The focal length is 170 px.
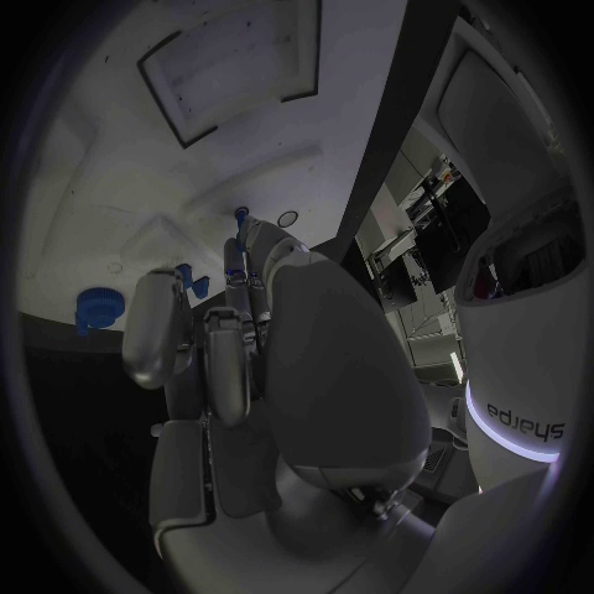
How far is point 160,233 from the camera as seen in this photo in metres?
0.10

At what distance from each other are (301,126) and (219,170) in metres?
0.06

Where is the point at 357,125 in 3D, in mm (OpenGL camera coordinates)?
(50, 107, -99)

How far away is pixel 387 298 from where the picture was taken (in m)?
1.43

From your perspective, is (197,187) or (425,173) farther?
(425,173)

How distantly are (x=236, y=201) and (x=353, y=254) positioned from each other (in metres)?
1.43

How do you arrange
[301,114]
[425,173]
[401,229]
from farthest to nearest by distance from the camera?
[401,229], [425,173], [301,114]

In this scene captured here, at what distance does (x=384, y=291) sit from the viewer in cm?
145.1

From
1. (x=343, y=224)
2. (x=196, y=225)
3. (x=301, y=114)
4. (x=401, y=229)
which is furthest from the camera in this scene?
(x=401, y=229)

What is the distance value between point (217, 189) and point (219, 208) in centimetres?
1.5

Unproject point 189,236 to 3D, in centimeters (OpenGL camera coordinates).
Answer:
(-8.6, 4.0, -12.1)

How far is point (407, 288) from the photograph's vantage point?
124.6cm

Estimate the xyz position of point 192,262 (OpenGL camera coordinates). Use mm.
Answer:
(-102, 27, -150)

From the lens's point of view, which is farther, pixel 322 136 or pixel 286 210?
pixel 286 210

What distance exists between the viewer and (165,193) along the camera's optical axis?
81 mm

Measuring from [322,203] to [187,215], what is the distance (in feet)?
0.44

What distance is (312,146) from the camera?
10.4cm

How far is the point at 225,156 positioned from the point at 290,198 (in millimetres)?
67

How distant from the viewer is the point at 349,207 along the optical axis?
0.21m

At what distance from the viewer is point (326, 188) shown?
154 mm

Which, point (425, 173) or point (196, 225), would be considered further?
point (425, 173)

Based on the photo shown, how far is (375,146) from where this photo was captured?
0.13 metres

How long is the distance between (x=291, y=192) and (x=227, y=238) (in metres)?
0.07
